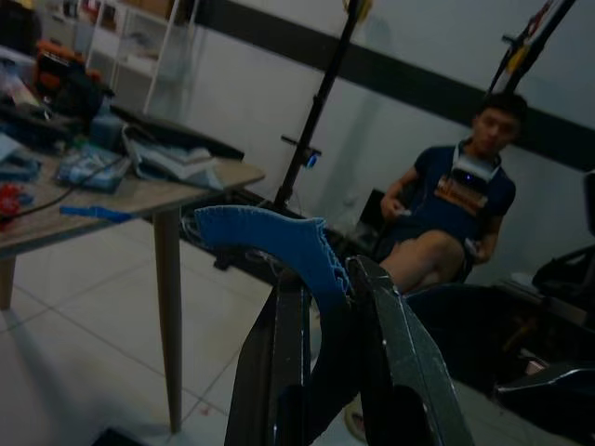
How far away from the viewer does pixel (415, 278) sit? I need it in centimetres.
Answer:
about 115.5 centimetres
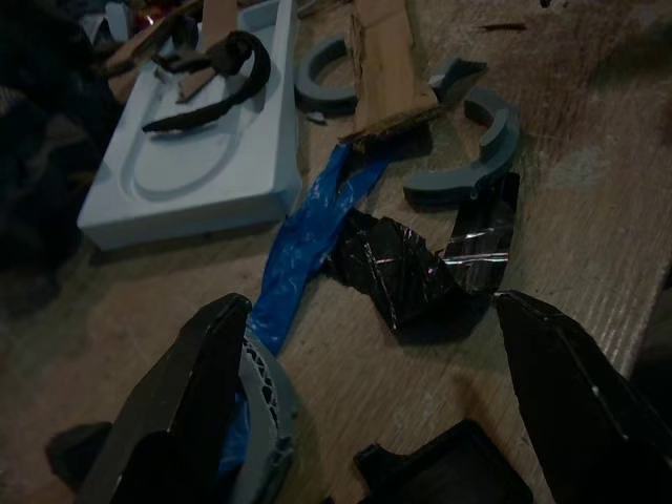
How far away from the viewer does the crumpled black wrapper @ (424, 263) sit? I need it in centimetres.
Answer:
about 16.2 centimetres
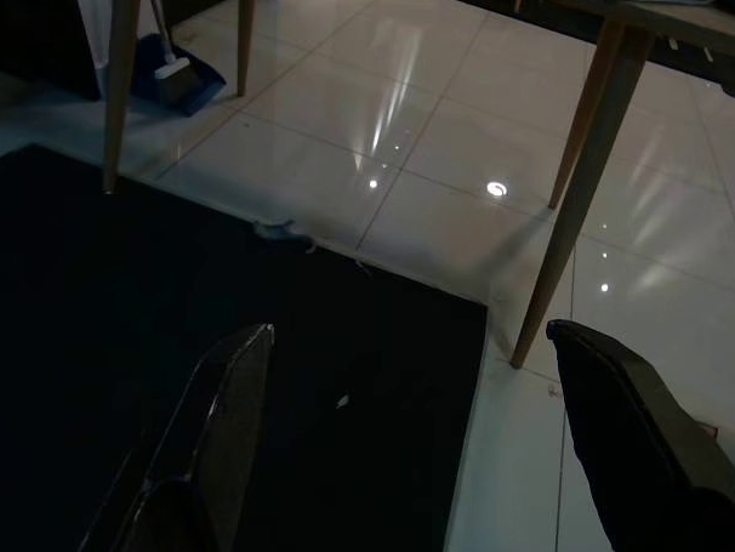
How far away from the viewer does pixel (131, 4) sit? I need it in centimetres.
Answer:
about 95.6 centimetres
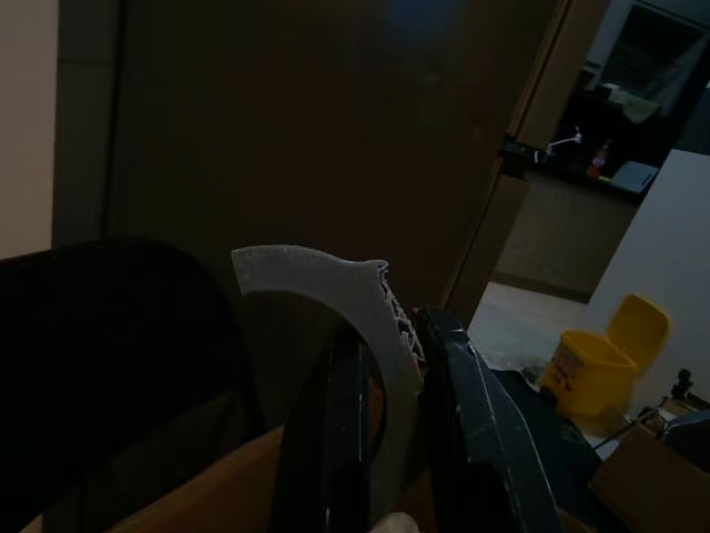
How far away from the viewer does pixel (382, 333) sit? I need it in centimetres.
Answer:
about 8.3 centimetres
